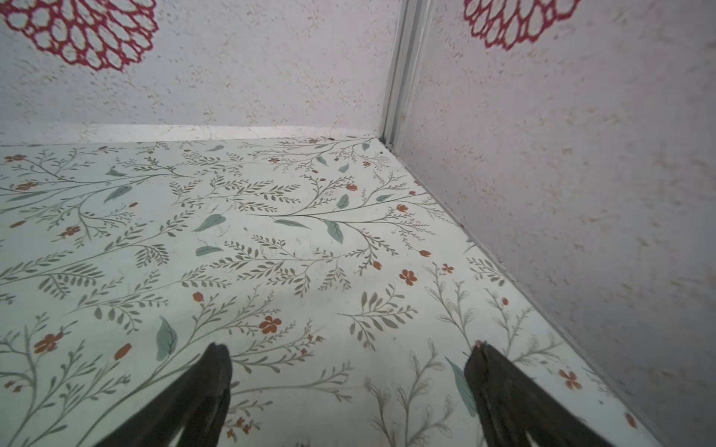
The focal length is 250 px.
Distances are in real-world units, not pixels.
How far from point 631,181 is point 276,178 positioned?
14.45 inches

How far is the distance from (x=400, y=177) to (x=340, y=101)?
0.213 meters

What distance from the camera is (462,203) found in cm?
39.1

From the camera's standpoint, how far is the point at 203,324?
182mm

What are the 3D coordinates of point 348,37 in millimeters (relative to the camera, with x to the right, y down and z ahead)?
(-13, -290, 430)

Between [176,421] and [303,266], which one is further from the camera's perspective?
[303,266]

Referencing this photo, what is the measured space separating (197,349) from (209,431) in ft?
0.355

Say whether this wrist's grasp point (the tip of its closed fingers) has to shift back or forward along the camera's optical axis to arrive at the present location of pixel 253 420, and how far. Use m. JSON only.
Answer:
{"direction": "forward", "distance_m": 0.051}

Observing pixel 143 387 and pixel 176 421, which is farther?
pixel 143 387

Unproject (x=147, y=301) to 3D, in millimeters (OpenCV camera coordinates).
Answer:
(-158, 60, 189)

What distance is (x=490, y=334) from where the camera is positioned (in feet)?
0.677

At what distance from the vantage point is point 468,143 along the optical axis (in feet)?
1.210

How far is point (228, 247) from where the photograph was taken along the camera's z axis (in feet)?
0.784

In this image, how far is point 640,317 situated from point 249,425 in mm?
317

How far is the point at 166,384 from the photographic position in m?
0.153

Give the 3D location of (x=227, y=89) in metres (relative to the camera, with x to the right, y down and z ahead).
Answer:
(-0.213, -0.198, 0.415)

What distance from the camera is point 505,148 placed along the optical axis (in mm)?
317

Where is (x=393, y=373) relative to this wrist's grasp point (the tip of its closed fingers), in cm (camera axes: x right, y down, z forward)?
(2.7, 5.2, 8.0)

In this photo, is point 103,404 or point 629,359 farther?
point 629,359

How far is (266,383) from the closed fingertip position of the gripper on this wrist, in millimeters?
100

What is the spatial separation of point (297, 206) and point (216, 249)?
0.098 metres

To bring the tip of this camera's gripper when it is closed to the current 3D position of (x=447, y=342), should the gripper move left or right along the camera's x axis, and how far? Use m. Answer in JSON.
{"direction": "right", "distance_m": 0.073}

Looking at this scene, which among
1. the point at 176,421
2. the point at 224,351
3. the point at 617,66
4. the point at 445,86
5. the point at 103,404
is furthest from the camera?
the point at 445,86

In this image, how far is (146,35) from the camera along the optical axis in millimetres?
347

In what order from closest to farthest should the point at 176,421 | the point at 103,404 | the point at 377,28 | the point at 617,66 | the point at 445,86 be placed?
the point at 176,421, the point at 103,404, the point at 617,66, the point at 445,86, the point at 377,28

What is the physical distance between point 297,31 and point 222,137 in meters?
0.210

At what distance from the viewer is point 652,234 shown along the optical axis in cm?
20.5
